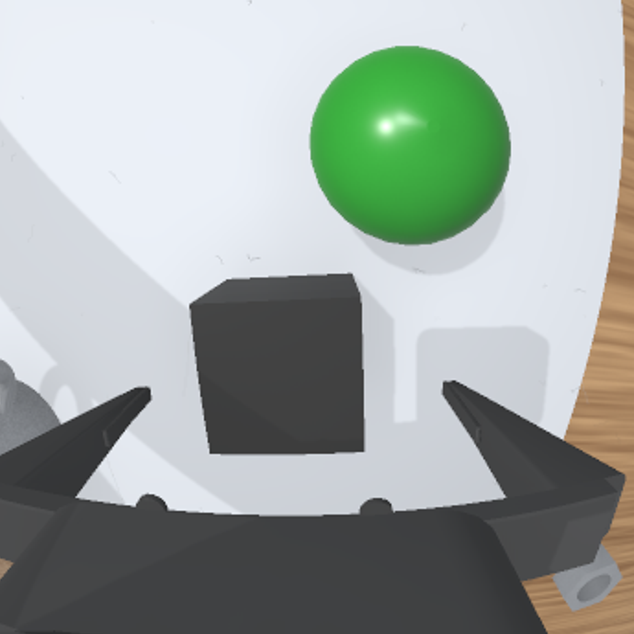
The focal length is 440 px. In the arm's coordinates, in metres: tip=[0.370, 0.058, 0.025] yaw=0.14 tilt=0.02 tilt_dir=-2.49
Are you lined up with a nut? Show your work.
Nut: at (594, 587)
Spot straight below the gripper: (302, 347)
Offset right in the image ≈ 0.180 m
Offset up in the image ≈ -0.174 m
Image right, in the arm's axes = (cos(yaw), sin(yaw)) = (cos(0.14), sin(0.14)) = (0.990, 0.140)
Image up, in the arm's axes = (-sin(yaw), cos(yaw)) = (-0.140, 0.990)
Move = offset right × image right + offset up × image up = 0.180 × (0.990, 0.140) + (-0.174) × (-0.140, 0.990) = (0.203, -0.147) m
New position = tip + move = (0.370, 0.058) + (0.203, -0.147) = (0.573, -0.089) m
Length of the move = √(0.203² + (-0.147)²) = 0.251 m
Lined up (within 0.02 m)? 0.251 ≥ 0.02, so no
